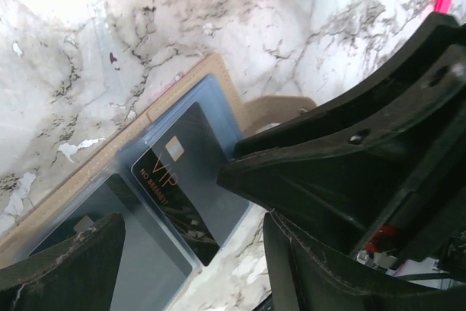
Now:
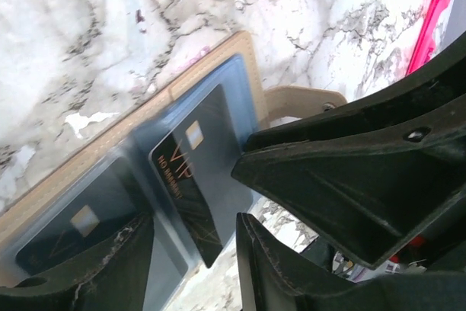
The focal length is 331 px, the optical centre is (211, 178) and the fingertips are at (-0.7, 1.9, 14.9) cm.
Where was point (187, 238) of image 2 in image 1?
[182, 240]
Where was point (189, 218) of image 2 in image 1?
[180, 222]
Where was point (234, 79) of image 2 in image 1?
[210, 96]
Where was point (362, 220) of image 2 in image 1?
[332, 216]
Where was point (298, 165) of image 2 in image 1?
[270, 171]
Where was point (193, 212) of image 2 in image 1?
[182, 216]
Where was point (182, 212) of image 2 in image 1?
[171, 216]
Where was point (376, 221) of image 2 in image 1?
[342, 217]
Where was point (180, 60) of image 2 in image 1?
[156, 87]
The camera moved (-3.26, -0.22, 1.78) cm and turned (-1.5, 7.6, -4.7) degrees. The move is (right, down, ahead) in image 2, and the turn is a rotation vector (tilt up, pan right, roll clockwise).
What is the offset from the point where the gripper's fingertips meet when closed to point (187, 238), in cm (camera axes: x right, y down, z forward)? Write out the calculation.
In image 1: (182, 240)
Lens distortion: small
Without the rotation = (182, 240) rotated by (1.5, -7.6, 4.7) degrees = (132, 228)
Disparity in x = 132 − 187 = -55 px
Pixels from centre = 132 − 211 = -79 px
Depth = (focal length × move right − pixels from centre × move ahead) ÷ disparity = (331 × (-3.26) − (-79) × 1.78) ÷ (-55) = (-1079.06 − (-140.62)) ÷ (-55) = -938.44 ÷ (-55) = 17.1 cm
Right of the camera = (x − centre x) × depth ÷ focal length = (187 − 211) × 17.1 ÷ 331 = -1.2 cm
Down from the camera = (y − centre y) × depth ÷ focal length = (238 − 178) × 17.1 ÷ 331 = 3.1 cm
From the fingertips = (right, down, depth) − fingertips = (-1.2, 3.1, 17.1) − (-0.7, 1.9, 14.9) = (-0.5, 1.2, 2.2) cm
Would the fingertips close on that exact spot? no
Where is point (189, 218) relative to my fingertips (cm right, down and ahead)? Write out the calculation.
In image 1: (180, 222)
Lens distortion: small
Without the rotation = (180, 222) rotated by (1.5, -7.6, 4.7) degrees = (132, 210)
Disparity in x = 132 − 189 = -57 px
Pixels from centre = 132 − 211 = -79 px
Depth = (focal length × move right − pixels from centre × move ahead) ÷ disparity = (331 × (-3.26) − (-79) × 1.78) ÷ (-57) = (-1079.06 − (-140.62)) ÷ (-57) = -938.44 ÷ (-57) = 16.5 cm
Right of the camera = (x − centre x) × depth ÷ focal length = (189 − 211) × 16.5 ÷ 331 = -1.1 cm
Down from the camera = (y − centre y) × depth ÷ focal length = (218 − 178) × 16.5 ÷ 331 = 2.0 cm
From the fingertips = (right, down, depth) − fingertips = (-1.1, 2.0, 16.5) − (-0.7, 1.9, 14.9) = (-0.4, 0.1, 1.6) cm
Would the fingertips close on that exact spot? maybe
